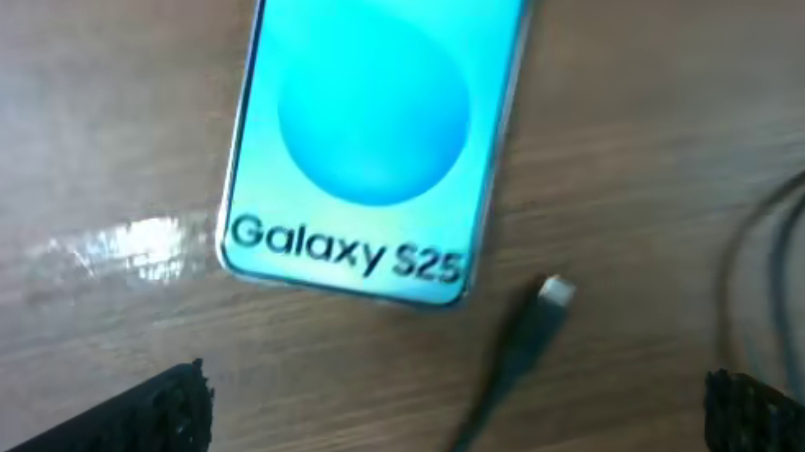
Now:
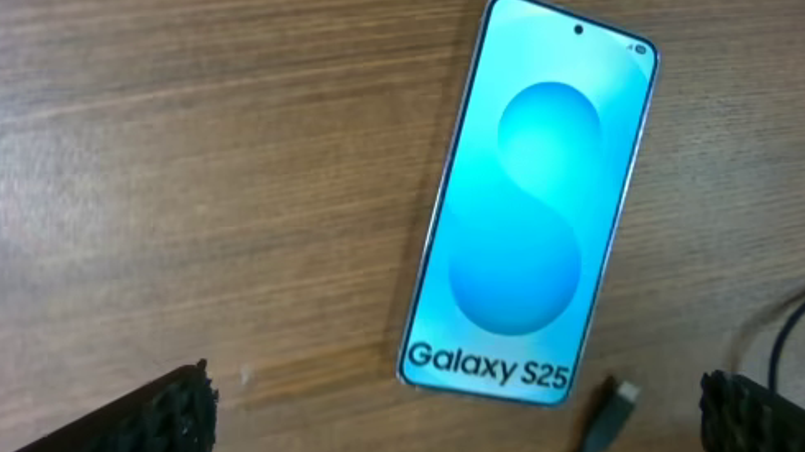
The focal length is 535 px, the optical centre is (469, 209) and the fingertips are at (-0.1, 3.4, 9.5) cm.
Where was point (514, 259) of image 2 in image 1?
[370, 102]
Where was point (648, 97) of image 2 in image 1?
out of view
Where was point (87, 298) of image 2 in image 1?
out of view
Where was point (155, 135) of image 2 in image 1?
out of view
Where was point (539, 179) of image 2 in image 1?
out of view
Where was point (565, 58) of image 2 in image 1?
out of view
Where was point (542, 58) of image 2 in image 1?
out of view
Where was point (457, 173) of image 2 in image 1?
out of view
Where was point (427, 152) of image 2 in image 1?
out of view
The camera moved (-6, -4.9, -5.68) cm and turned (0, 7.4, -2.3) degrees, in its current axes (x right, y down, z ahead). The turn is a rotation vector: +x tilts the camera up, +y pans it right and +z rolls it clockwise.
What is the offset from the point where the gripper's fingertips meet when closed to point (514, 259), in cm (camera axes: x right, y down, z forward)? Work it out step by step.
Match in image 1: (370, 102)
Lens distortion: small
With the camera's turn undone = (370, 102) rotated by (0, -7.4, 2.3) degrees = (301, 93)
Shift in x = 301 - 514 = -213 px
Pixels from centre = 301 - 469 = -168 px
Depth = (focal length · move right - pixels from centre · move ahead) / shift = (535 · (-6) - (-168) · (-5.68)) / (-213) = (-3210 - 954.24) / (-213) = -4164.24 / (-213) = 19.6 cm
Right of the camera = (x - centre x) · depth / focal length = (514 - 469) · 19.6 / 535 = 1.6 cm
Down from the camera = (y - centre y) · depth / focal length = (259 - 209) · 19.6 / 535 = 1.8 cm
Offset = (right, down, depth) - fingertips = (1.6, 1.8, 19.6) - (-0.1, 3.4, 9.5) = (1.7, -1.6, 10.1) cm
Is that point where the fingertips would close? no
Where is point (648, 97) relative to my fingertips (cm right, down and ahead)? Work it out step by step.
Match in image 1: out of view, so can't triangulate
Depth ≈ 20.1 cm
Right of the camera = (x - centre x) · depth / focal length = (648 - 469) · 20.1 / 535 = 6.7 cm
Down from the camera = (y - centre y) · depth / focal length = (97 - 209) · 20.1 / 535 = -4.2 cm
Offset = (right, down, depth) - fingertips = (6.7, -4.2, 20.1) - (-0.1, 3.4, 9.5) = (6.8, -7.6, 10.6) cm
Is that point where the fingertips would close? no
